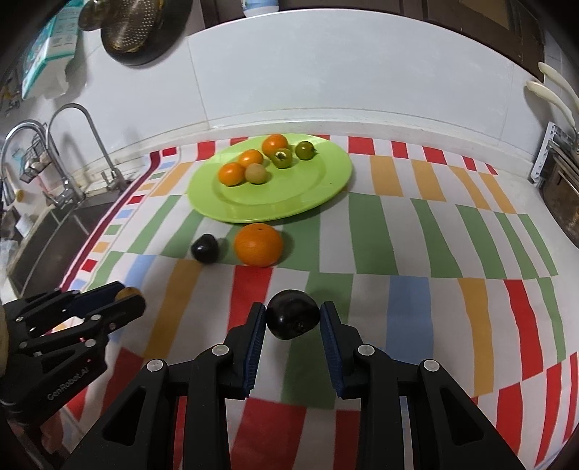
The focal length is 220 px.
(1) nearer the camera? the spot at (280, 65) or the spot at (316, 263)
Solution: the spot at (316, 263)
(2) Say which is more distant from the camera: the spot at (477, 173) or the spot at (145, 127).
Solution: My answer is the spot at (145, 127).
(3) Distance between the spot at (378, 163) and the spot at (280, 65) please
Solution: About 22.2 cm apart.
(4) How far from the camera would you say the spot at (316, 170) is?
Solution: 28.2 cm.
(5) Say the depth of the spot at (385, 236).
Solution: The spot at (385, 236) sits about 20.7 cm away.
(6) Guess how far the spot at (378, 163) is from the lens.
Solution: Around 29.9 cm.
